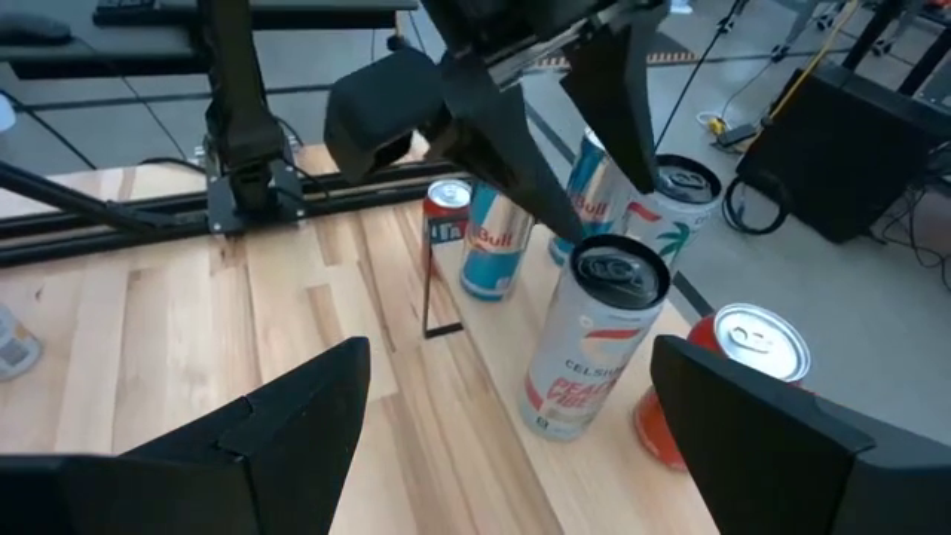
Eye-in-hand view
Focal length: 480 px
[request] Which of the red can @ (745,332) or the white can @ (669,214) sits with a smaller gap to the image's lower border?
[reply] the red can
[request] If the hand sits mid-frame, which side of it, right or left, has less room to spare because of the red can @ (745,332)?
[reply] right
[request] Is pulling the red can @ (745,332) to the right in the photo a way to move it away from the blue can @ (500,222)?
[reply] yes
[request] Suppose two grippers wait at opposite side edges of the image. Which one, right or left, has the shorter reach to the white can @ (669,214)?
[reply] right
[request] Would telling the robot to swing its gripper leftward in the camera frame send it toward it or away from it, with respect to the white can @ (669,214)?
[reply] away from it
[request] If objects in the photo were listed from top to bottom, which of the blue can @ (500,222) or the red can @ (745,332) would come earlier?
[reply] the blue can
